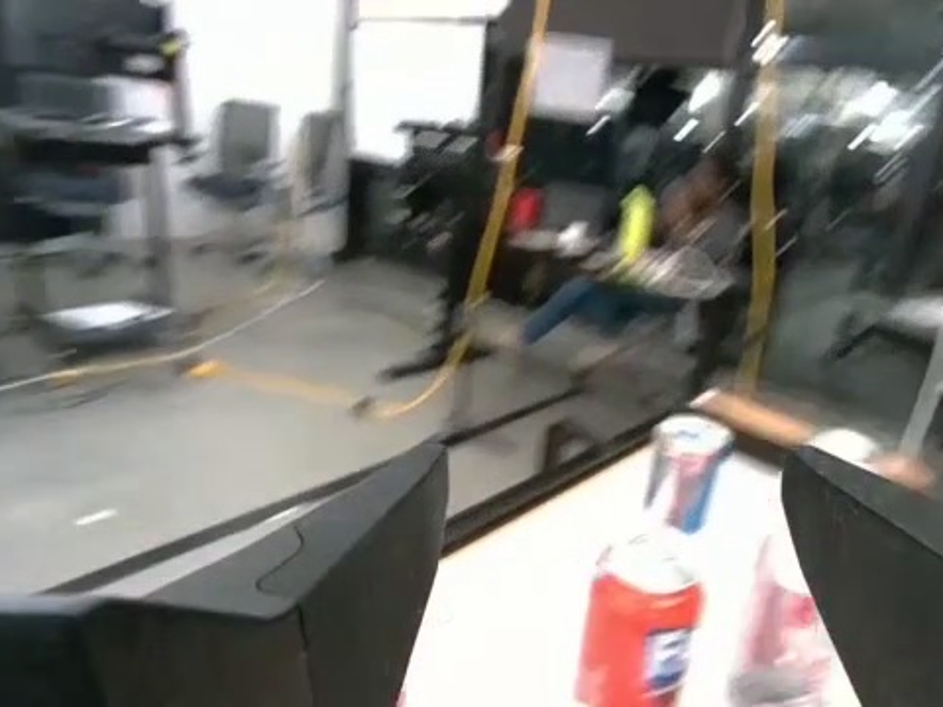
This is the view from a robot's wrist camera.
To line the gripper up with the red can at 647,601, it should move 1.4in right and 6.6in down.
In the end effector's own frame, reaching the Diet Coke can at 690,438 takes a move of 3.5in right, 6.3in down and 12.8in forward.
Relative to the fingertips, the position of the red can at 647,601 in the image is lower.
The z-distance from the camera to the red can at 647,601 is 12.6in.
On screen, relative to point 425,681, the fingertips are higher.
